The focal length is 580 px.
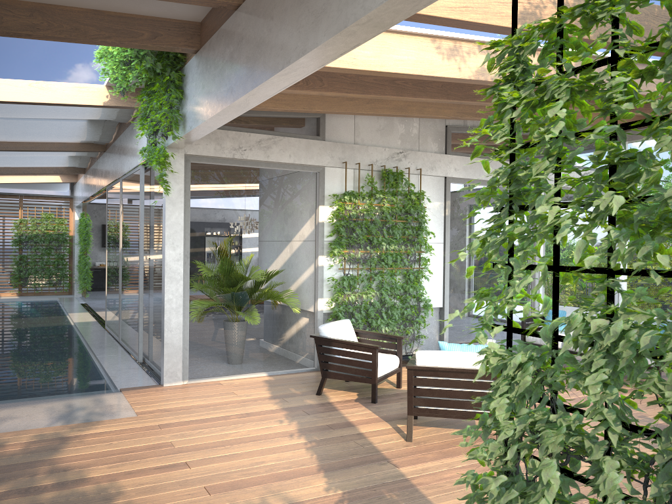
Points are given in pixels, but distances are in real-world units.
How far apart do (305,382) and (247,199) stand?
231 cm

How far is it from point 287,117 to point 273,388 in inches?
131

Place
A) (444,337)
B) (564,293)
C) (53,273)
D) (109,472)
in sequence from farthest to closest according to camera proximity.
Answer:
(53,273), (564,293), (444,337), (109,472)

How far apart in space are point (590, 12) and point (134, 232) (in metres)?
7.67

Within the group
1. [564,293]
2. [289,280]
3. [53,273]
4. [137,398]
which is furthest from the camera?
[53,273]

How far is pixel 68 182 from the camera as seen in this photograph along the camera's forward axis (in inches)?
675

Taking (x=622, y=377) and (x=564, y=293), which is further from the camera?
(x=564, y=293)

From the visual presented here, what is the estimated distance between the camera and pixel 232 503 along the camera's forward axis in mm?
3643

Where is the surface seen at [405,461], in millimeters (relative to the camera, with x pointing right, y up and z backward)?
(527, -1577, -4391)

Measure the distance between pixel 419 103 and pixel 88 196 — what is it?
9559mm

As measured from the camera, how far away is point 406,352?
8.05 metres

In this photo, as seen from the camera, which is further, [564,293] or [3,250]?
[3,250]

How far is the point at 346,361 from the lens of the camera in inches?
242

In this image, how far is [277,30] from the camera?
12.2 feet

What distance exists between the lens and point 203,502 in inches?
143

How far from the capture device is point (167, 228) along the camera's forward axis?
659 cm

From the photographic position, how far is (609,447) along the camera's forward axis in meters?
1.71

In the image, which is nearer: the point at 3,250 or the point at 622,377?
the point at 622,377

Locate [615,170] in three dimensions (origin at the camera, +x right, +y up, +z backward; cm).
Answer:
(82, 24, -170)

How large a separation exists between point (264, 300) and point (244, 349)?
2.11 feet

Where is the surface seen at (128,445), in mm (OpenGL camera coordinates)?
(-1656, -1546, -4640)

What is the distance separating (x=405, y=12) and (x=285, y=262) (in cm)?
489

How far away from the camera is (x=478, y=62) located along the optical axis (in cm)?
583
